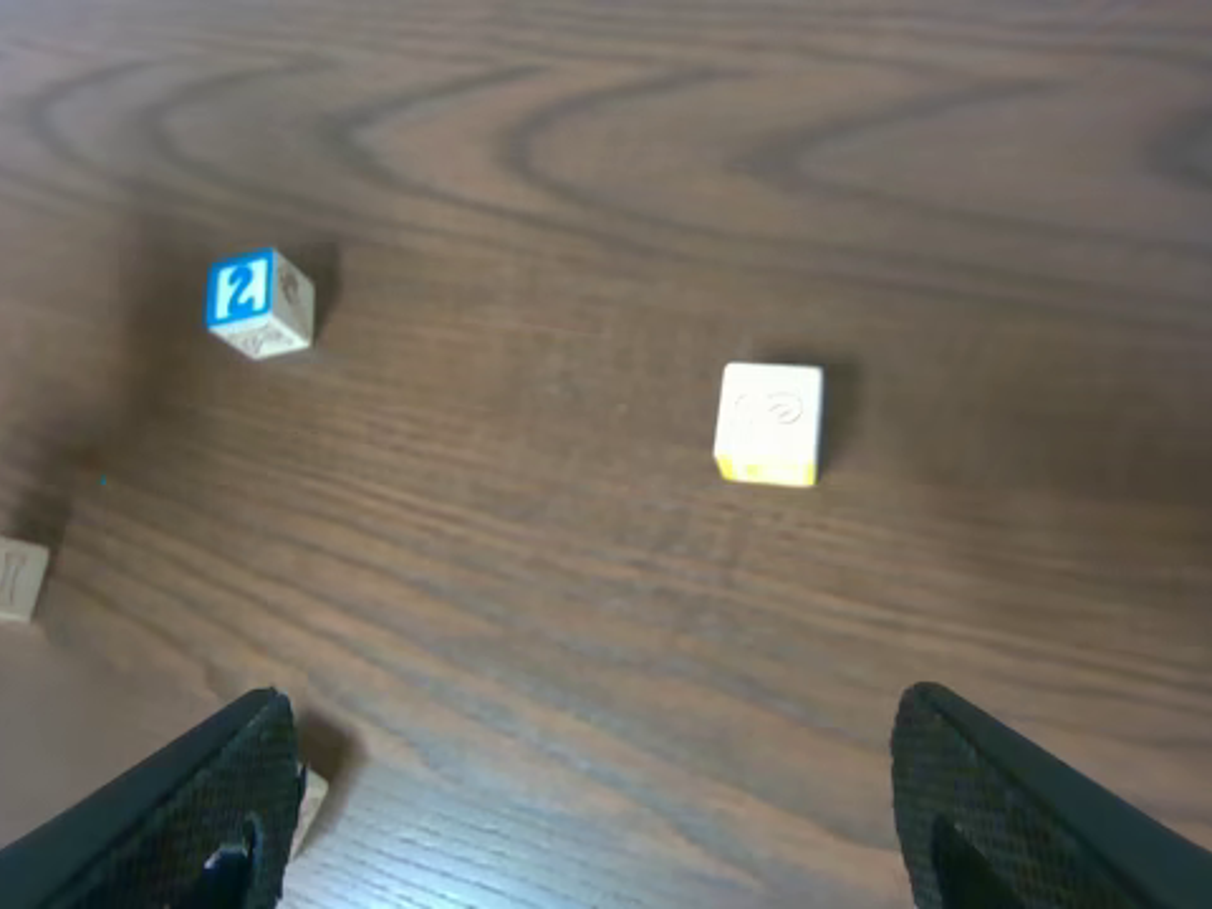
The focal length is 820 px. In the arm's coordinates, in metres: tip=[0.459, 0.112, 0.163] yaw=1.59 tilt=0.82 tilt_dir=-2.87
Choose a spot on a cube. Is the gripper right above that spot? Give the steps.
Cube: at (768, 430)
Spot straight below the gripper: (731, 757)
Error right in the image ≈ 0.019 m
Error up in the image ≈ 0.093 m
Image right, in the arm's axes = (cos(yaw), sin(yaw)) = (cos(1.59), sin(1.59)) = (-0.019, 1.000)
Image up, in the arm's axes = (-sin(yaw), cos(yaw)) = (-1.000, -0.019)
Move = error right × image right + error up × image up = 0.019 × (-0.019, 1.000) + 0.093 × (-1.000, -0.019) = (-0.093, 0.017) m
New position = tip + move = (0.459, 0.112) + (-0.093, 0.017) = (0.366, 0.129) m
Length of the move = √((-0.093)² + 0.017²) = 0.095 m
Lined up (within 0.02 m)? 0.095 ≥ 0.02, so no
